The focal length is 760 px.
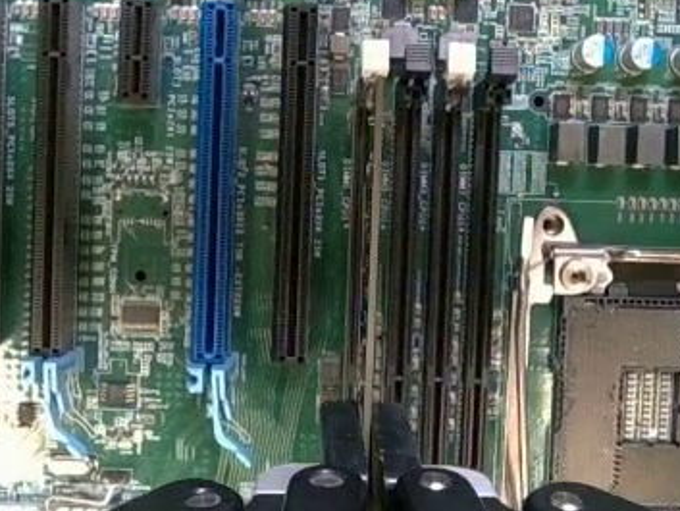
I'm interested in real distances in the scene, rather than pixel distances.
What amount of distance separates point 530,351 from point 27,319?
0.132m

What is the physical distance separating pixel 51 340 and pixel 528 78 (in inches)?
5.47

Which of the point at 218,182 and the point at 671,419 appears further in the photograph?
the point at 671,419

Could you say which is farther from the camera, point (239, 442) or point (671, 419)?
point (671, 419)

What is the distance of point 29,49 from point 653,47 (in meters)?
0.160

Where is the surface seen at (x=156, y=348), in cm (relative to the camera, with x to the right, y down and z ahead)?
(-4.8, 2.4, 19.8)

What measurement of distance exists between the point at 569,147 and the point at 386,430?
0.310 feet

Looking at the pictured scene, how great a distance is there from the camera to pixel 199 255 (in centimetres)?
18.7

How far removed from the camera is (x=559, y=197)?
201 mm

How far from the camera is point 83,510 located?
0.198 metres

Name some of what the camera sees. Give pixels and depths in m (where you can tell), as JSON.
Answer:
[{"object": "processor socket", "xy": [646, 394], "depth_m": 0.207}, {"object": "ram", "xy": [372, 261]}, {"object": "motherboard", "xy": [149, 263], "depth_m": 0.196}]

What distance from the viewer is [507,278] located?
7.94 inches

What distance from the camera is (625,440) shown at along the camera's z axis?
20.7 cm

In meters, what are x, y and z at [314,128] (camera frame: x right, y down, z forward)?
(-0.006, -0.032, 0.190)

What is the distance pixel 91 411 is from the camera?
0.650ft

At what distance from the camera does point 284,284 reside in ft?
0.629

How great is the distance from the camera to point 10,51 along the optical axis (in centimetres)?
18.8
